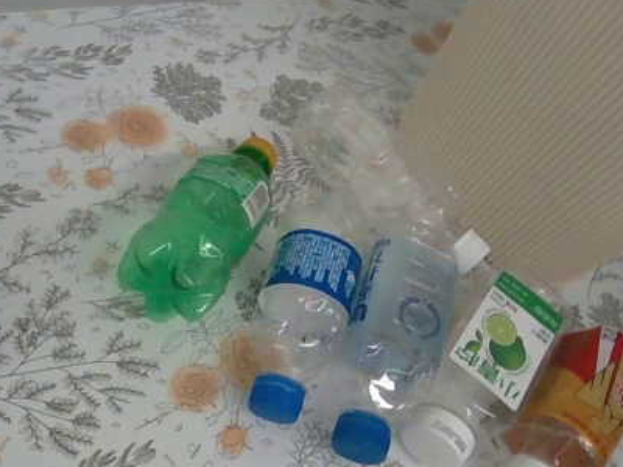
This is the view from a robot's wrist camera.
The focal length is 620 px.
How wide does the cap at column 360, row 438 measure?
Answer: 32 mm
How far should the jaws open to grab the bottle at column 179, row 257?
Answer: 58 mm
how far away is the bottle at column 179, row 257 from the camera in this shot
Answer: 333 mm
